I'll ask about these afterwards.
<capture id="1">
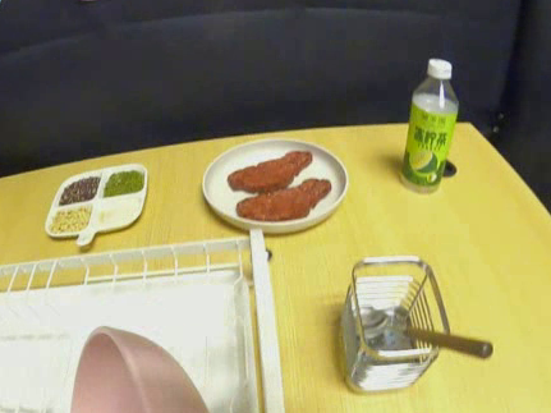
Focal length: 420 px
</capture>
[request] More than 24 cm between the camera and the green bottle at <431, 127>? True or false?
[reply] True
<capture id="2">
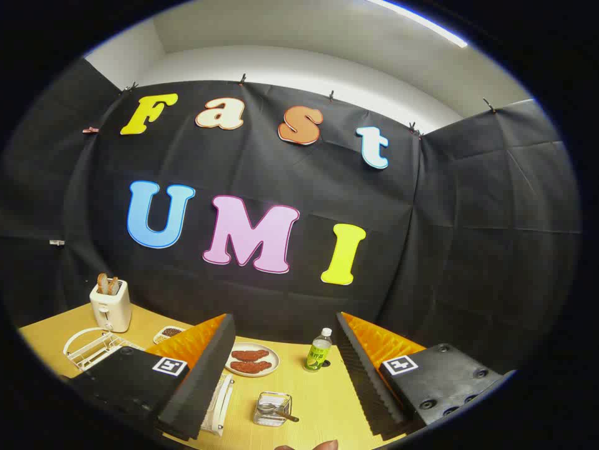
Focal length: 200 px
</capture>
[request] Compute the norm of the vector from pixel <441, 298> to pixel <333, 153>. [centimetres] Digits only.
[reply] 86.8
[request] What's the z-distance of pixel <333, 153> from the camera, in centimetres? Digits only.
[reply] 85.7
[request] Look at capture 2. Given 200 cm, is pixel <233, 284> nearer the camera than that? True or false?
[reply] True
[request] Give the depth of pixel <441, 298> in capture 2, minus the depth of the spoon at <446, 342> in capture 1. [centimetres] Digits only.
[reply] 39.2
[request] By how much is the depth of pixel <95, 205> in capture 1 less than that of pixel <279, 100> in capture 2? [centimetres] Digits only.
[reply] 23.3
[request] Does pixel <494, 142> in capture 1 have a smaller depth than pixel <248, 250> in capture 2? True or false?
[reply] False
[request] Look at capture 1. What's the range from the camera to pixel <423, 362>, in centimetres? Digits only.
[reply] 30.6
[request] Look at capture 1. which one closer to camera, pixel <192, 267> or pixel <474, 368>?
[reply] pixel <474, 368>
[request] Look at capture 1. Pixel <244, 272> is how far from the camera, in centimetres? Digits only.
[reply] 45.8
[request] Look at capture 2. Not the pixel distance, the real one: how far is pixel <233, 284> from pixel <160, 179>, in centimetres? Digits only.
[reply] 59.3
